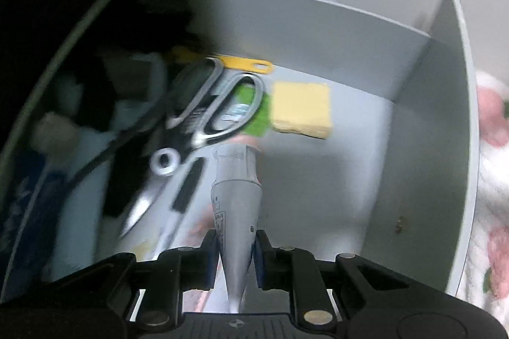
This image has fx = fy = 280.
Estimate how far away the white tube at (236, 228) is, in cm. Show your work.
True size ≈ 2.0 cm
Edge pixels: (215, 228), (256, 228)
Size in pixels = 256 − 215 = 41 px
Depth = focal length × true size ÷ size in pixels = 280 × 2.0 ÷ 41 = 13.7 cm
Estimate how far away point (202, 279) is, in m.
0.094
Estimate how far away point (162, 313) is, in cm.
6.0
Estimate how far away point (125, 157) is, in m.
0.241
